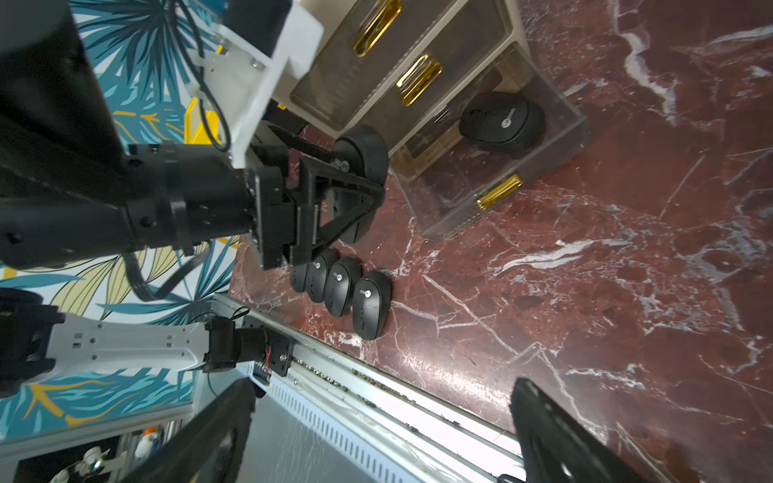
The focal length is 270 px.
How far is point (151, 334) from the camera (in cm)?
38.7
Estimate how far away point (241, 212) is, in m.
0.17
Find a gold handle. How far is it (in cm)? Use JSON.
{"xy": [511, 183], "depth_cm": 28.2}
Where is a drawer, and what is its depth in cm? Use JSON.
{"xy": [382, 27], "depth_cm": 22.5}
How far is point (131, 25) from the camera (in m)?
0.62
